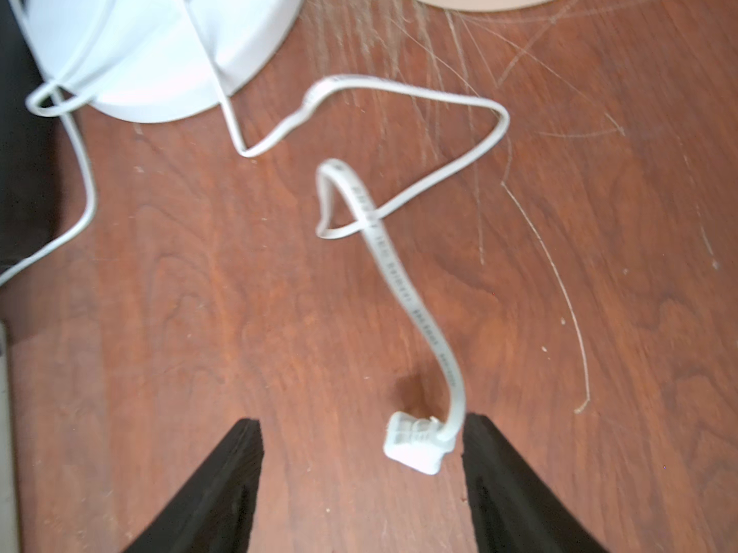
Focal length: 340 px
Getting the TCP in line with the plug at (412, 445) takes 19 millimeters to the right and 56 millimeters down.
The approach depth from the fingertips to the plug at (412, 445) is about 38 millimeters.
